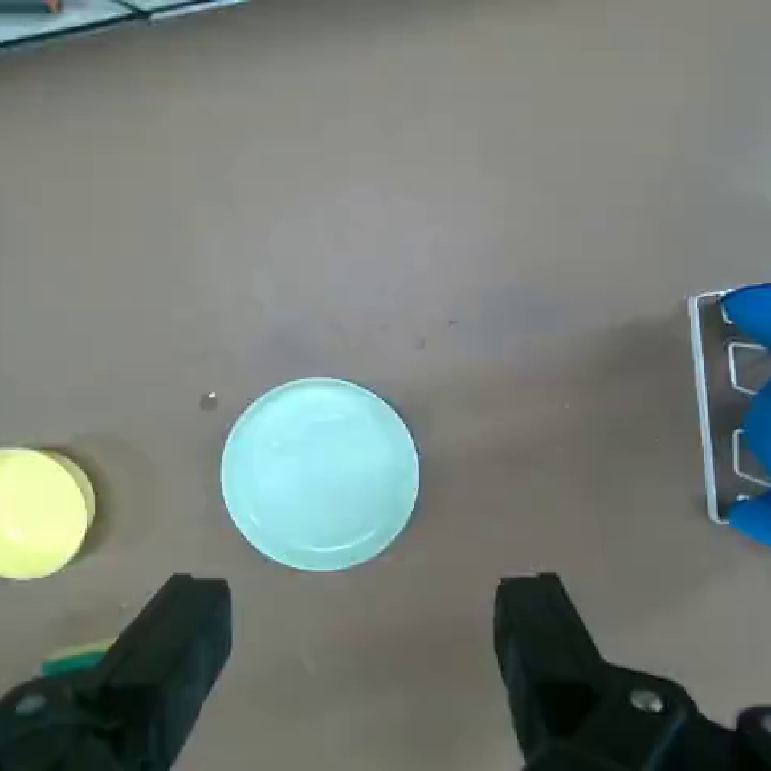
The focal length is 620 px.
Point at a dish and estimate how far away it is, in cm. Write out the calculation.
Pixel: (21, 511)
Opposite edges: (13, 578), (29, 449)
Size in pixels = sqrt((29 - 13)**2 + (578 - 449)**2) = 130 px
Physical size ~ 11.9 cm
Depth = focal length * physical size / size in pixels = 620 * 11.9 / 130 = 56.8 cm
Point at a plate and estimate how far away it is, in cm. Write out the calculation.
Pixel: (318, 473)
Opposite edges: (220, 474), (420, 474)
Size in pixels = 420 - 220 = 200 px
Physical size ~ 18.5 cm
Depth = focal length * physical size / size in pixels = 620 * 18.5 / 200 = 57.4 cm
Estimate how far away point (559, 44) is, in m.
0.564
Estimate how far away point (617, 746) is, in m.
0.083
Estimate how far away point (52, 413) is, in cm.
58.2
